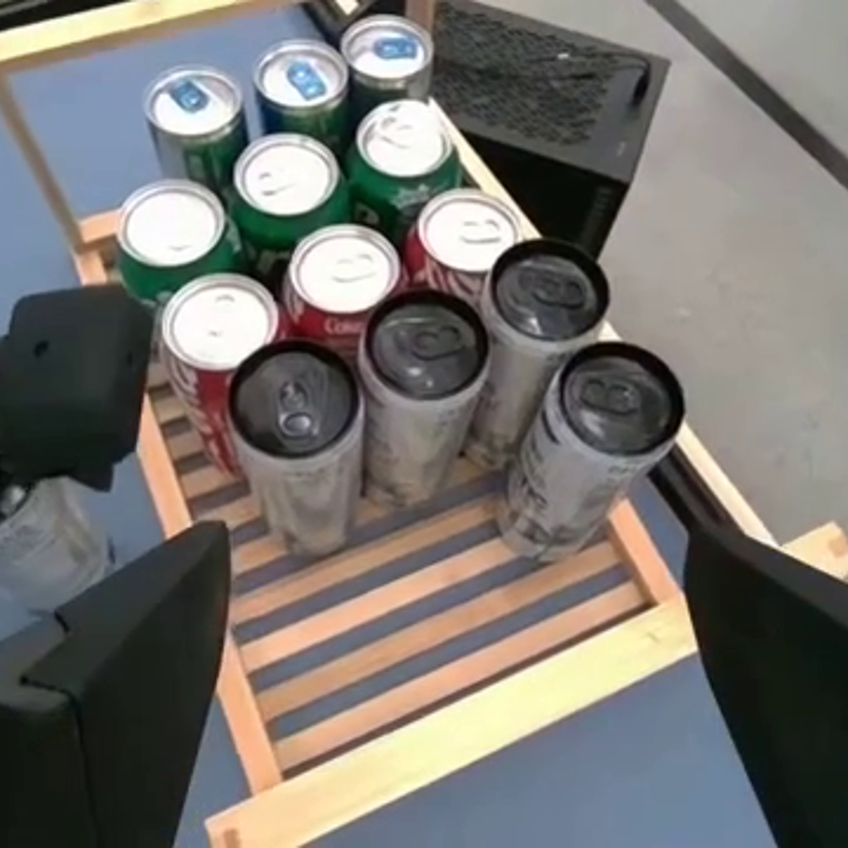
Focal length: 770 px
(1) Turn this photo 90° to the right: does the silver can @ (x=545, y=295) end up above or below the tall dark-topped can @ (x=295, y=389)?
Solution: below
(2) Which direction, left or right, would you tug the tall dark-topped can @ (x=295, y=389) to get it nearer the middle of the image?
Solution: right
